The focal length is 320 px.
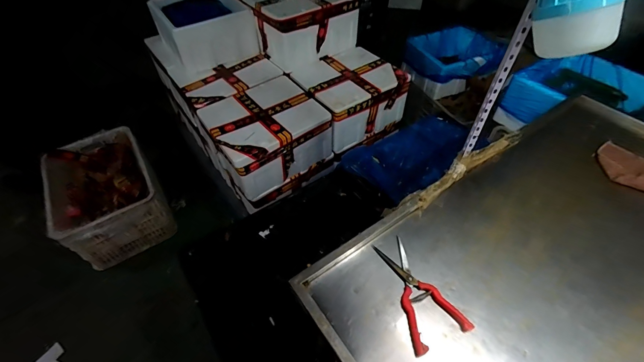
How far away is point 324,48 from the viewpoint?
1576mm

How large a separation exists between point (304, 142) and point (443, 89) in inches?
39.45

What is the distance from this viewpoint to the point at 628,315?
0.584 meters

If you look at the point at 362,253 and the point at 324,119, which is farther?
the point at 324,119

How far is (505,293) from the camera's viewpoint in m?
0.618

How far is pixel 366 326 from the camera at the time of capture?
1.892 ft

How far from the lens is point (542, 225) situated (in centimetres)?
70.6

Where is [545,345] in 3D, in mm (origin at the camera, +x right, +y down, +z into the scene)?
(391, 287, 559)

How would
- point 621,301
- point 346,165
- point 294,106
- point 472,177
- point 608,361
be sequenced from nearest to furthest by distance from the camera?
point 608,361, point 621,301, point 472,177, point 346,165, point 294,106

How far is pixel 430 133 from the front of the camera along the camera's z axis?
1257mm

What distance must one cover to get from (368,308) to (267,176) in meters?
0.826

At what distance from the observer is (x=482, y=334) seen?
1.877 feet

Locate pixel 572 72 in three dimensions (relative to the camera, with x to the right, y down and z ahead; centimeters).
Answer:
(100.8, -43.5, 128.4)

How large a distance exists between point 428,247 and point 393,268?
0.098 meters

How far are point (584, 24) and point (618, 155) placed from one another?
1.882 feet

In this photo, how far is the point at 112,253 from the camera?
1.549 m

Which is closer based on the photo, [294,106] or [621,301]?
[621,301]

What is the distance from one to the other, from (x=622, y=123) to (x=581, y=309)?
2.117ft

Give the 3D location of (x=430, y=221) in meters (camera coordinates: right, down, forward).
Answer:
(0.245, 0.091, 0.720)

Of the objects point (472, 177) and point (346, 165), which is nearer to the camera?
point (472, 177)

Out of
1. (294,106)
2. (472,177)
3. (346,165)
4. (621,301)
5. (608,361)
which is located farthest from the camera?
(294,106)

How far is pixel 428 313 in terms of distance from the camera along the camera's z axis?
1.954 ft

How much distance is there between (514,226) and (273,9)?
1313 mm
